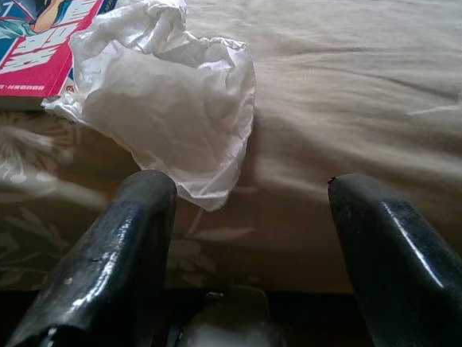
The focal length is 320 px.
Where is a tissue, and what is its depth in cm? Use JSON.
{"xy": [168, 98], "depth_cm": 19.0}
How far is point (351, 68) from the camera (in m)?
0.213
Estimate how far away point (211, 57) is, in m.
0.192
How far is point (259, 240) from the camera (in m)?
0.214
